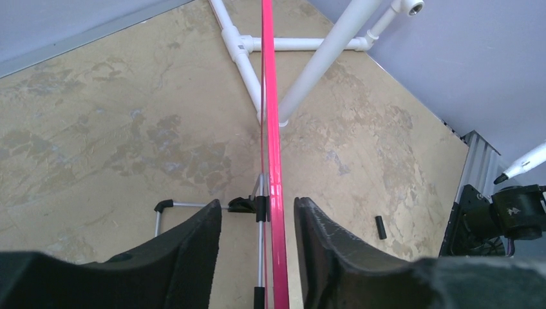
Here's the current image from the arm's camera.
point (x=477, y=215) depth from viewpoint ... 55.3 centimeters.
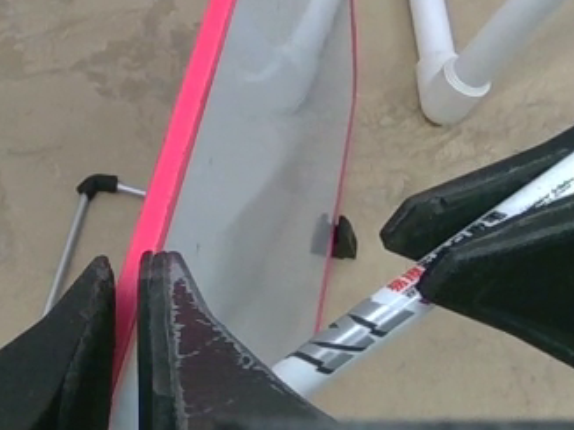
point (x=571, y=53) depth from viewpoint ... 63.0 centimeters.
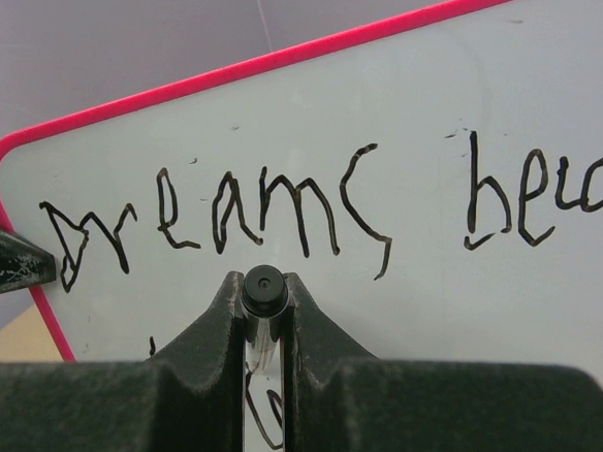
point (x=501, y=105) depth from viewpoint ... 17.2 centimeters.
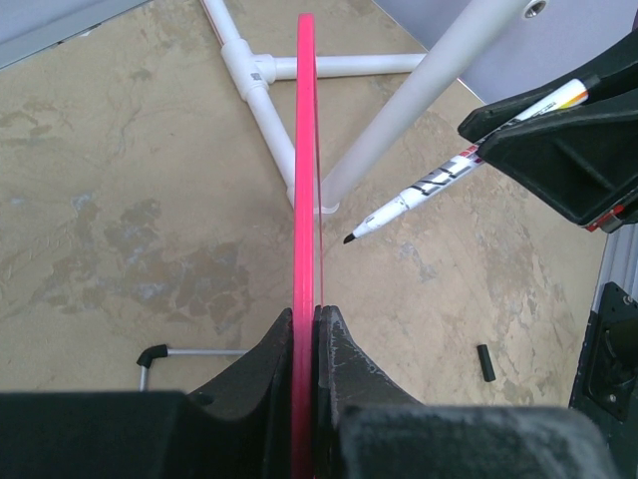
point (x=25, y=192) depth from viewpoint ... 37.4 centimeters.
